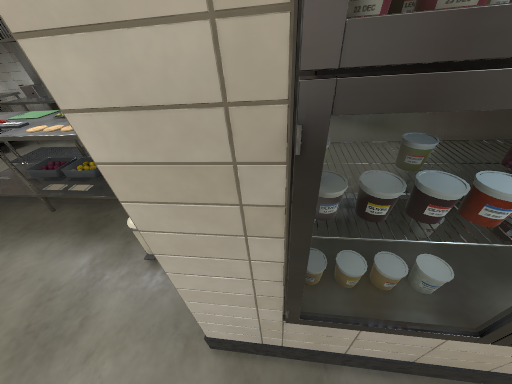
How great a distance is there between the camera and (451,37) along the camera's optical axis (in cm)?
22.8

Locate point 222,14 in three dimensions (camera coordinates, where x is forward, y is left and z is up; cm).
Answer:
(24.6, 4.1, 21.9)

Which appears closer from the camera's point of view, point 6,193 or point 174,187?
point 174,187

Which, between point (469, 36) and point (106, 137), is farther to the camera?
point (106, 137)

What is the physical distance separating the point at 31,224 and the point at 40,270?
2.674 ft

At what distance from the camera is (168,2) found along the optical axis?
0.24m

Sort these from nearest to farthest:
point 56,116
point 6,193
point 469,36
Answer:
point 469,36, point 56,116, point 6,193

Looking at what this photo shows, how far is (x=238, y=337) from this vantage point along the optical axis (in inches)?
39.30

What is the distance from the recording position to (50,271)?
1640mm

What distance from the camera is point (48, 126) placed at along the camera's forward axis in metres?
1.79

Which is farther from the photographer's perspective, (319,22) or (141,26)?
(141,26)

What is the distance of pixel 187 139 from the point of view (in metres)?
0.35

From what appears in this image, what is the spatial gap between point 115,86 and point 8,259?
2.57 meters

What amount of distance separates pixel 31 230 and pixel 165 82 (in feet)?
9.31

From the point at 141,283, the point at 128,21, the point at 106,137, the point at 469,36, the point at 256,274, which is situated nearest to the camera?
the point at 469,36

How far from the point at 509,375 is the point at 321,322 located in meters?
0.91

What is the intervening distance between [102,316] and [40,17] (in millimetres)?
1678

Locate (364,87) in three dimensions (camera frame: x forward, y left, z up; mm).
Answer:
(268, -146, 141)

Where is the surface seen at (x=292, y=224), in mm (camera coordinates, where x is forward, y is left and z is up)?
(447, -82, -73)

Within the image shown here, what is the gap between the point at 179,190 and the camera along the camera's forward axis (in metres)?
0.43

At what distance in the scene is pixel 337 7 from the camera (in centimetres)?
22.4

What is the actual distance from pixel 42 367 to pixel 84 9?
1816mm

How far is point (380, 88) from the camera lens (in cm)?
26.7
